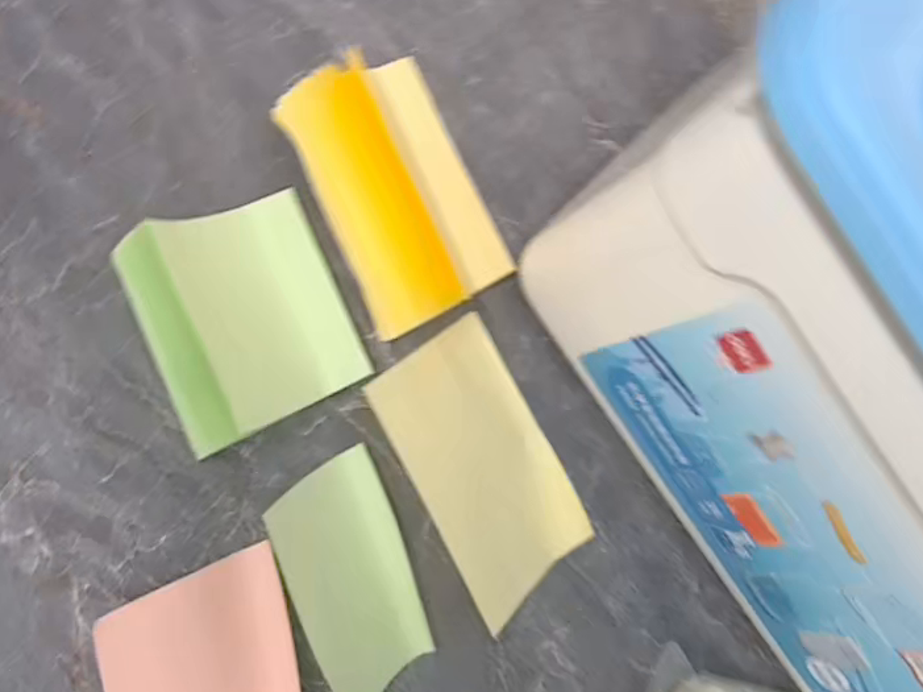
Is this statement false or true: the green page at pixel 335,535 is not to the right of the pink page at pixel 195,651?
False.
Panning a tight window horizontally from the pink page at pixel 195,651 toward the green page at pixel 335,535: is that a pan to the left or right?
Right.
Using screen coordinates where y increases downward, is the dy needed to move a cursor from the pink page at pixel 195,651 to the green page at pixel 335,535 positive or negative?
Negative.
